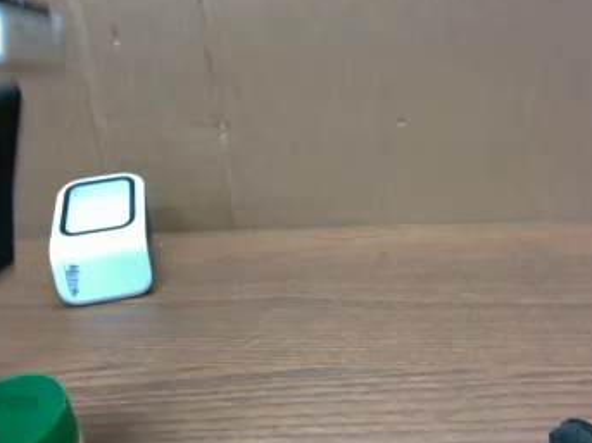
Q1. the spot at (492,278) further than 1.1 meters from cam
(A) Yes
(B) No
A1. (B)

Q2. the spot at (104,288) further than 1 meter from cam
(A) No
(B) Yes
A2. (A)

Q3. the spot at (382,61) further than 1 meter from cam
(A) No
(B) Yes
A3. (A)

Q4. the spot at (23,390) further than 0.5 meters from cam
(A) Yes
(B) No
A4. (B)

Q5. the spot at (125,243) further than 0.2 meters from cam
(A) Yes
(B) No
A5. (A)

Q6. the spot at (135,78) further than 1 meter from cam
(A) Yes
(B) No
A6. (B)

